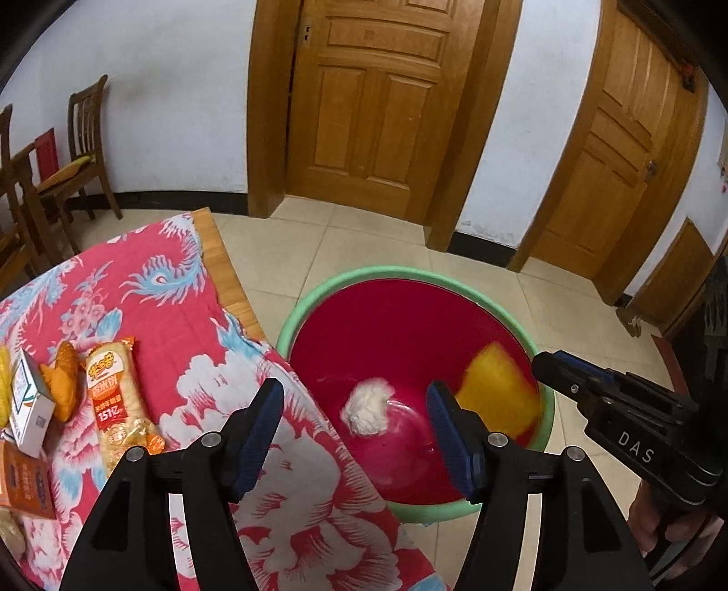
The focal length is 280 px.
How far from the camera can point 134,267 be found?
0.22 metres

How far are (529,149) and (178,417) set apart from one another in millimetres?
1316

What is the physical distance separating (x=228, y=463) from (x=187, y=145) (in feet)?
4.91

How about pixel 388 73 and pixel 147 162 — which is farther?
pixel 147 162

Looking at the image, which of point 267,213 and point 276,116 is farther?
point 267,213

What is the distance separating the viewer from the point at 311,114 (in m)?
1.11

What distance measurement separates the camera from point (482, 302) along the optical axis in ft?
0.94

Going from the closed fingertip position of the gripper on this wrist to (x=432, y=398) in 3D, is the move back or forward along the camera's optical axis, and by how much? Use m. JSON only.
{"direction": "back", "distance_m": 0.023}

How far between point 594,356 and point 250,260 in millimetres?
1659

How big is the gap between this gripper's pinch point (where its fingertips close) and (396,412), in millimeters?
319

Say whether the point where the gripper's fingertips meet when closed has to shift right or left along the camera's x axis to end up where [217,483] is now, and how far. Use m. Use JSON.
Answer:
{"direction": "left", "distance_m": 0.037}

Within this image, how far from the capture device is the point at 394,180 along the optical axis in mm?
1305

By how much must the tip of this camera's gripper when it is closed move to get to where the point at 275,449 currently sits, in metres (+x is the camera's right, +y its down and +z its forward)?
(-0.046, 0.043, 0.010)

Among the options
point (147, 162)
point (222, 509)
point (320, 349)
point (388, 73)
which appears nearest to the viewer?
point (222, 509)

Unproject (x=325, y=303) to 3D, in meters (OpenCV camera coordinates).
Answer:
(-0.031, -0.008, 0.267)

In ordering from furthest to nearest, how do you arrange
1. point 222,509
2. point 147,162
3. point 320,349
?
point 147,162
point 320,349
point 222,509

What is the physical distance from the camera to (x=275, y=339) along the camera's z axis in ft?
2.78

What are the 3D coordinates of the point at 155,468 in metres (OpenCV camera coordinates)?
(-0.062, 0.048, 0.059)

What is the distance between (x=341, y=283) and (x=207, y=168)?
1292 millimetres

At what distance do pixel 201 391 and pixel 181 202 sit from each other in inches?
60.36

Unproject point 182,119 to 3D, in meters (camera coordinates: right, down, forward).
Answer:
(-0.827, -0.905, 0.900)

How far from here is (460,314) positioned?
0.31m

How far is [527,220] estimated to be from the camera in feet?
3.62

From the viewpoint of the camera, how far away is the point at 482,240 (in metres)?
1.22

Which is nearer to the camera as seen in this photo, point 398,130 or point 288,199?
point 398,130

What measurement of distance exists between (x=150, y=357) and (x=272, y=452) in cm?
11.4

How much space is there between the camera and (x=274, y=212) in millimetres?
1331
